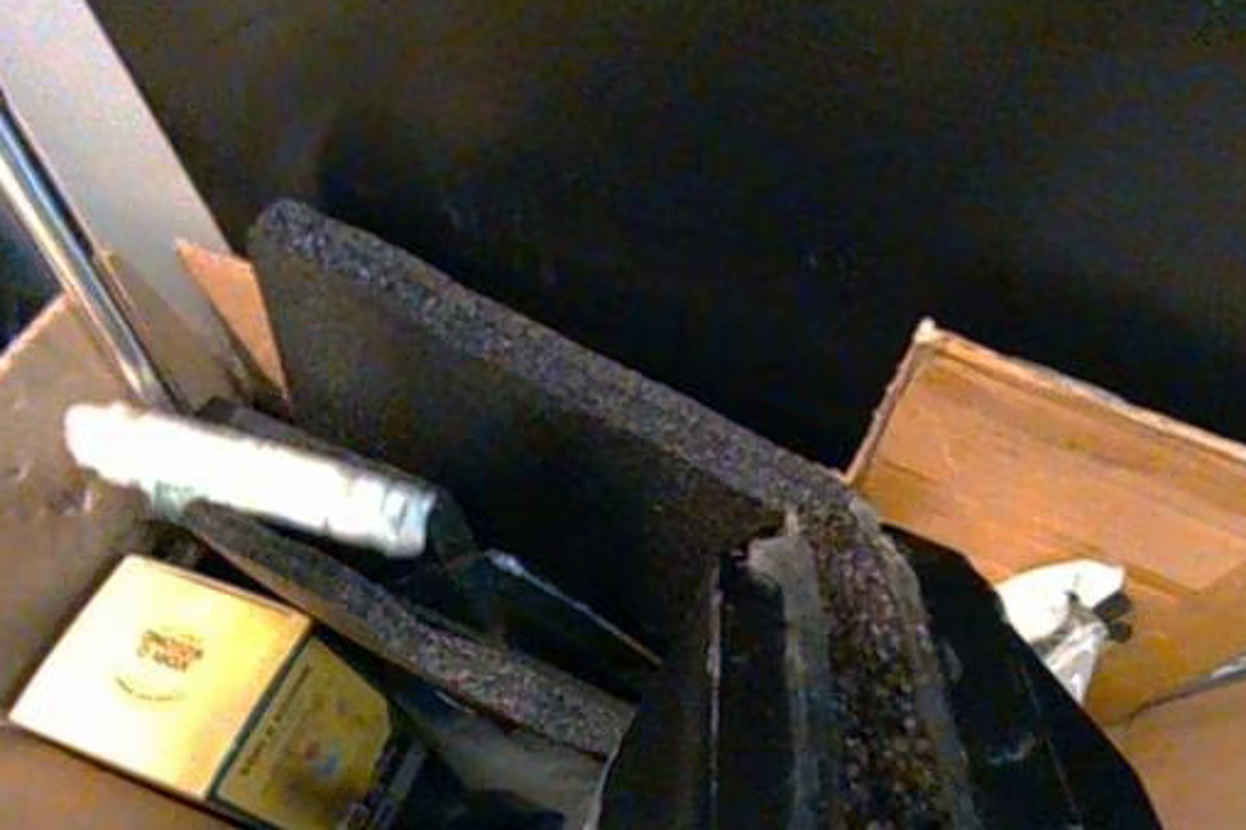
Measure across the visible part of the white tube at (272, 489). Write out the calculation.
Actual size ≈ 14.7 cm
Edge pixels: (63, 440), (426, 525)
Size in the image = √((426 - 63)² + (525 - 440)²) = 373 px
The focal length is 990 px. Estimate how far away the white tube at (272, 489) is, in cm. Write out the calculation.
Depth = focal length × actual size / size in the image = 990 × 14.7 / 373 = 39.0 cm
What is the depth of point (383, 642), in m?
0.313
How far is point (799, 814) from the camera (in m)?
0.063
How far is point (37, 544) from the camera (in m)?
0.393
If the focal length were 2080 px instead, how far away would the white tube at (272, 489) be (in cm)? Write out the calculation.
Depth = focal length × actual size / size in the image = 2080 × 14.7 / 373 = 82.0 cm
